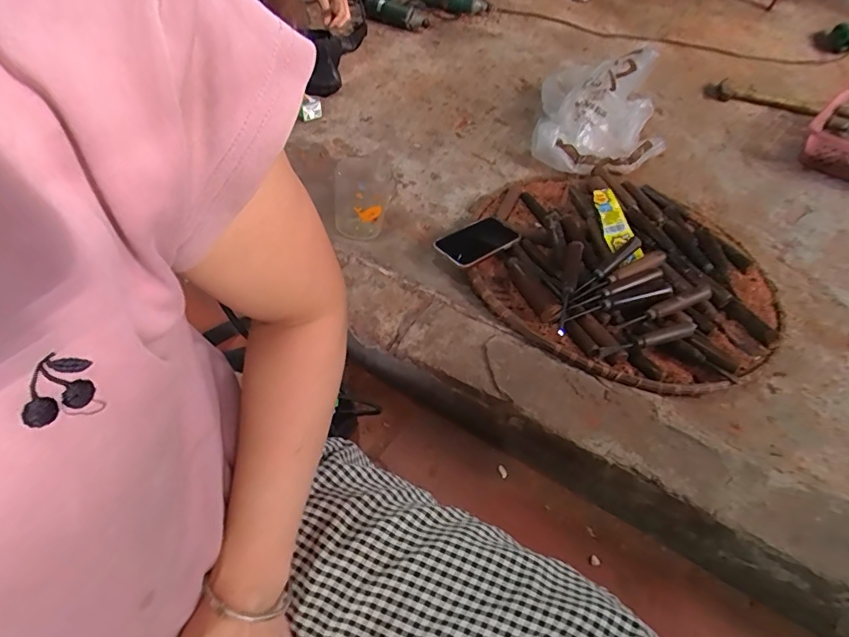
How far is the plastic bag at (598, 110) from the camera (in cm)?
100.8
